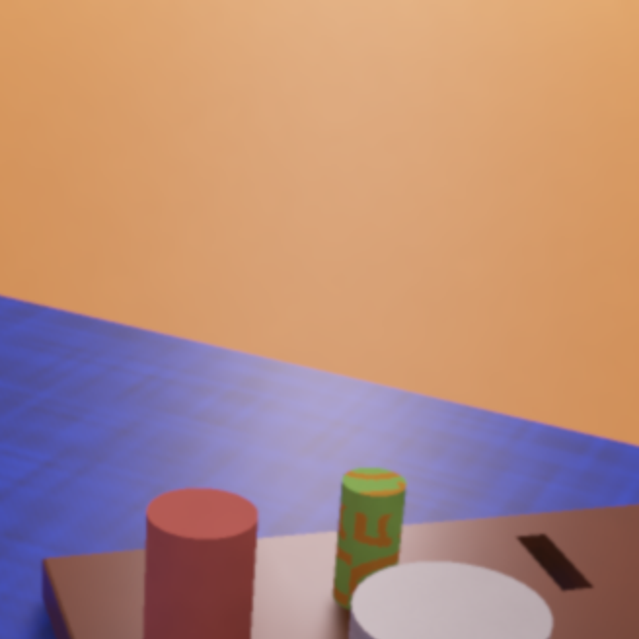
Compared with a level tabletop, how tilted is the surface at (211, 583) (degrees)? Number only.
90
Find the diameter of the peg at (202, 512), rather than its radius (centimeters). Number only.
1.7
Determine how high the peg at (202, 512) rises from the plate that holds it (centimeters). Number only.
3.0
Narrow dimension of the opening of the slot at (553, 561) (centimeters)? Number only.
0.7
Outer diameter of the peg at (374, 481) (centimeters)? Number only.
1.1
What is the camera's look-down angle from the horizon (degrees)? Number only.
20
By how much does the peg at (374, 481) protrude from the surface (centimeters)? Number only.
2.3
